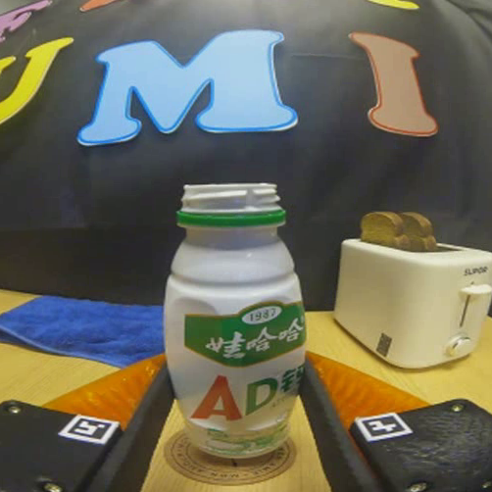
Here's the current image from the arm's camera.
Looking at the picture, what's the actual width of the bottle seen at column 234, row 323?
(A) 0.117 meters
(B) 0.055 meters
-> B
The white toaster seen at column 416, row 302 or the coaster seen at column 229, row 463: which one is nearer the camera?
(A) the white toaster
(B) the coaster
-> B
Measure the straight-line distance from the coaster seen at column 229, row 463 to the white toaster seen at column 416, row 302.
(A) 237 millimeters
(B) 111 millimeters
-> A
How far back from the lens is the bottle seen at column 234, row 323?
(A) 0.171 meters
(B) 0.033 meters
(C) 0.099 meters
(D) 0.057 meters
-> C
